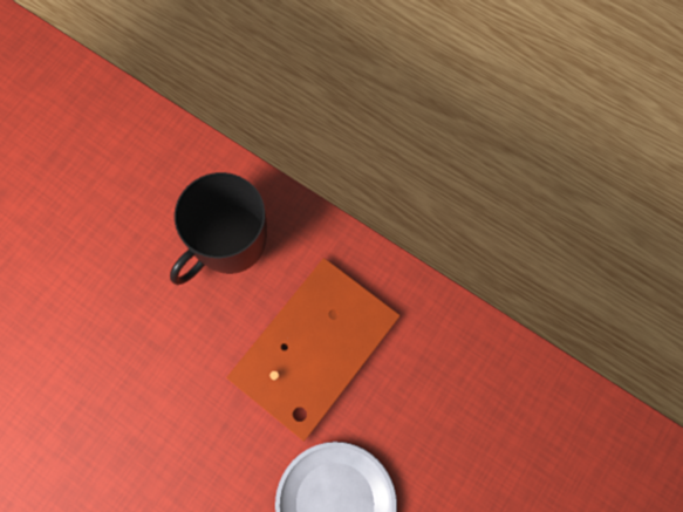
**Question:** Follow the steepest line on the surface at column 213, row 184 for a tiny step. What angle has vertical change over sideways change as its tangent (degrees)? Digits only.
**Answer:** 89

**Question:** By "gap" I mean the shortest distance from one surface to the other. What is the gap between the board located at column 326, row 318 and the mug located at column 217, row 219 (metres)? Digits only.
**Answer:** 0.06

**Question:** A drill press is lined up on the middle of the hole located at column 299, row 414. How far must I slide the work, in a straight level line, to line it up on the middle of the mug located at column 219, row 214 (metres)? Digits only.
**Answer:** 0.22

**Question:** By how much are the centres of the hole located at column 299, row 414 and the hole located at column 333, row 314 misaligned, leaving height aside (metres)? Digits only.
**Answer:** 0.12

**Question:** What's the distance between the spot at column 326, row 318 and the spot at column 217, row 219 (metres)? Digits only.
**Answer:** 0.18

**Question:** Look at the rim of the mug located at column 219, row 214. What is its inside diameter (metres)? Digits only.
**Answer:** 0.09

